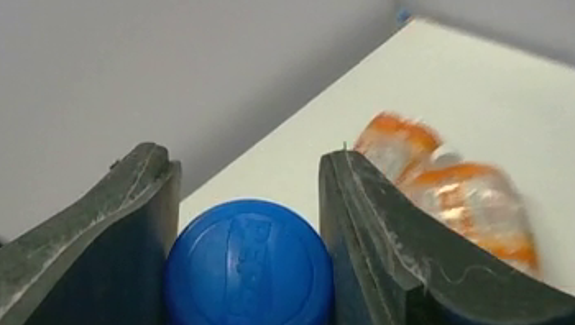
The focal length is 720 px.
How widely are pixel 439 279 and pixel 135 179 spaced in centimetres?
5.8

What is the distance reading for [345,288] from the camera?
11.1cm

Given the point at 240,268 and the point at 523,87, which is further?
the point at 523,87

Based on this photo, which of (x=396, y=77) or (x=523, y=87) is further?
(x=396, y=77)

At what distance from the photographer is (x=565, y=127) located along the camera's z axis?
78.3cm

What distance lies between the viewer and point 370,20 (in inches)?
40.42

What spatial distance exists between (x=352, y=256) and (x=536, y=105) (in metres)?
0.770

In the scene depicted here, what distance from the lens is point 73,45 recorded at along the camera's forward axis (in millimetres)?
763

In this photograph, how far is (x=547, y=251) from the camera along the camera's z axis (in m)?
0.678

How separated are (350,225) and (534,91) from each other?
31.08 inches

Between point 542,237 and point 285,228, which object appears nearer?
point 285,228

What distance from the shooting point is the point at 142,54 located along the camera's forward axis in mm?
820

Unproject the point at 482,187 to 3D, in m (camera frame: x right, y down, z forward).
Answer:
(0.178, 0.022, 0.671)

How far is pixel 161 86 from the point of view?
854mm

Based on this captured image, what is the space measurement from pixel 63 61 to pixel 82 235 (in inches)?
28.09

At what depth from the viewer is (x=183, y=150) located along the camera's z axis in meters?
0.910

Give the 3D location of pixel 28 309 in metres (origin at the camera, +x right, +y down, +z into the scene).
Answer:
(-0.025, 0.014, 0.070)

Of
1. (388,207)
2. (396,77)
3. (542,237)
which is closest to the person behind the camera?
(388,207)

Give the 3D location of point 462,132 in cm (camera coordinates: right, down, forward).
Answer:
(20.0, -3.6, 82.7)

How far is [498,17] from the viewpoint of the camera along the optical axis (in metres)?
0.897

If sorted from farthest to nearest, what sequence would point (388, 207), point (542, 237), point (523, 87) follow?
point (523, 87)
point (542, 237)
point (388, 207)

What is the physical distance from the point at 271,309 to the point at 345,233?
1.9 cm

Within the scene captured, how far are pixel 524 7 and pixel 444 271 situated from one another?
83.7cm
